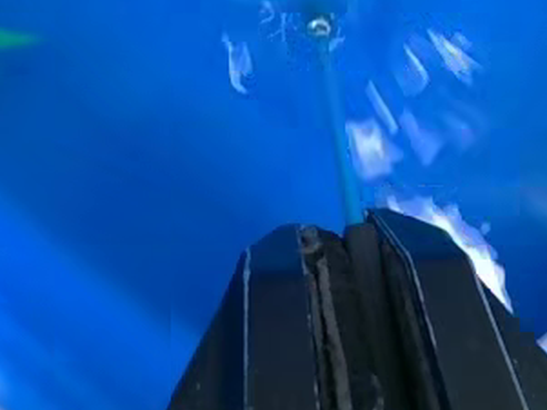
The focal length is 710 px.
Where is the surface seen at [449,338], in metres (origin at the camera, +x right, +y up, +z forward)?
(0.016, -0.012, 0.063)

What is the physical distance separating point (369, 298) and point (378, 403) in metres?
0.01

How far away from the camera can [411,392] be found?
0.211 feet

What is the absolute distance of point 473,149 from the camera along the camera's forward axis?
160 millimetres

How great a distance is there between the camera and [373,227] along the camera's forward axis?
86mm

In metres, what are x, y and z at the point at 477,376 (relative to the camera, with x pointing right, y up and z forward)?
(0.017, -0.014, 0.060)

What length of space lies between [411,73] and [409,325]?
0.10m

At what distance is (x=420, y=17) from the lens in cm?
16.4

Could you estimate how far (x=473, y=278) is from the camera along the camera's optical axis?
0.234ft

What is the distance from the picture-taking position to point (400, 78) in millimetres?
162

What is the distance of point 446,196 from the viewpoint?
15.8 centimetres

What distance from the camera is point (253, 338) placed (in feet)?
0.21

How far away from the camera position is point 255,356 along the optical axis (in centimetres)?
6.3

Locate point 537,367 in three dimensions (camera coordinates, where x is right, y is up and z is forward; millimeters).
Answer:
(23, -14, 62)
